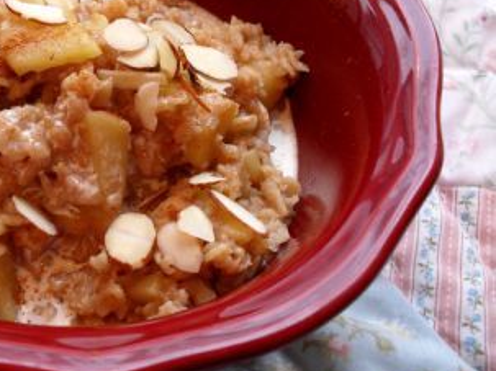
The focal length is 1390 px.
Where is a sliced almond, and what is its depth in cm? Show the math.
Position in the image: (130, 79)
Edge pixels: (99, 75), (164, 80)
Apparent span = √((164 − 99)² + (80 − 75)²) = 65 px
Real span ≈ 1.3 cm
Distance from the camera = focal length × real span ÷ apparent span = 1390 × 1.3 ÷ 65 = 27.8 cm
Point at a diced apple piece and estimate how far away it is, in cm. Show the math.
Position in the image: (46, 46)
Edge pixels: (2, 48), (97, 44)
Apparent span = √((97 − 2)² + (48 − 44)²) = 95 px
Real span ≈ 1.9 cm
Distance from the camera = focal length × real span ÷ apparent span = 1390 × 1.9 ÷ 95 = 27.8 cm
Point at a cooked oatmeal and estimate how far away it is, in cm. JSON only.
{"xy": [63, 136], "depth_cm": 27.8}
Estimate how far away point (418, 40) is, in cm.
28.8
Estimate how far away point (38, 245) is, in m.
0.283
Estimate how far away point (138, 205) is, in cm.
28.9
